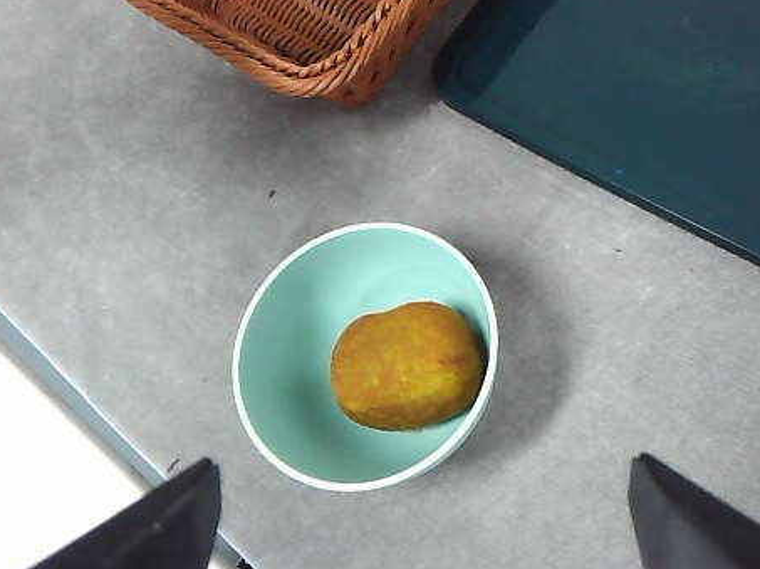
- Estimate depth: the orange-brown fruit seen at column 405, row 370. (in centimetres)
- About 32.5 cm from the camera.
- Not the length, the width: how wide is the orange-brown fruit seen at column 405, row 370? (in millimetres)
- Close to 68 mm.
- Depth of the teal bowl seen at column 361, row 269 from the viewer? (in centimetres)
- Its depth is about 37.1 cm.
